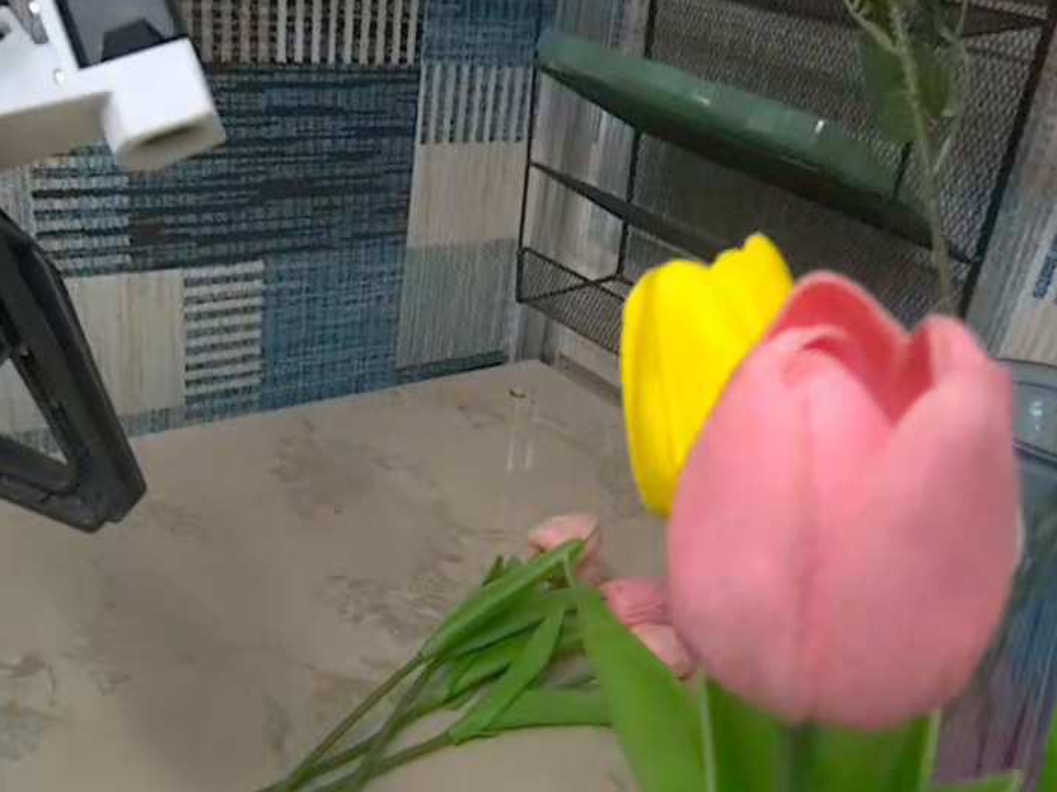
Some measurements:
**Is the width of the pink tulip located at [843, 537] too great for fingers that open to 2 centimeters? (yes/no)**
Yes

**Which way, closer to the camera or farther from it, must the yellow tulip located at [702, 310] be carried to arrive at the pink tulip located at [843, 537]?**
Closer

**To drag the pink tulip located at [843, 537] across to the yellow tulip located at [702, 310], does it go up or down in the image?**
Up

